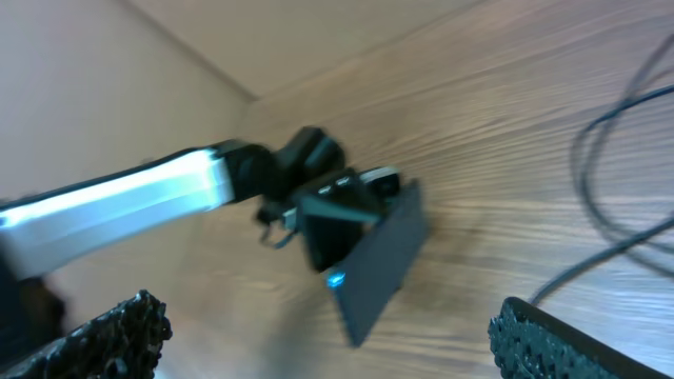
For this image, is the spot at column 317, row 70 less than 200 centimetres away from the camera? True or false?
true

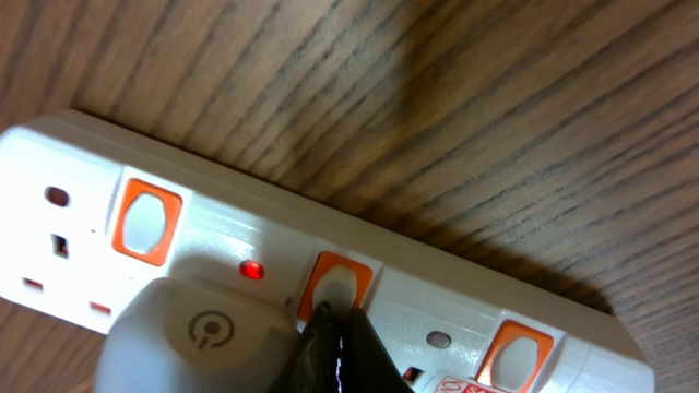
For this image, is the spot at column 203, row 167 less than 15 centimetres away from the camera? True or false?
true

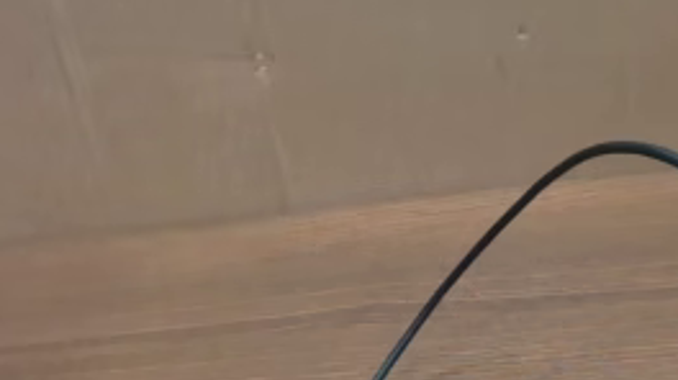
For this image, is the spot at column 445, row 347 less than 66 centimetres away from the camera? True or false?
true

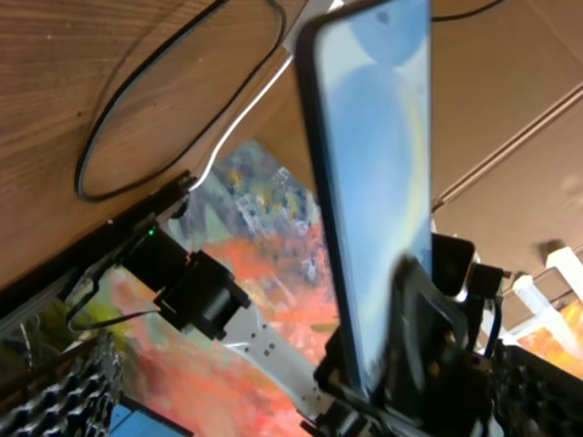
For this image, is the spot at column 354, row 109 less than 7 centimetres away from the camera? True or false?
false

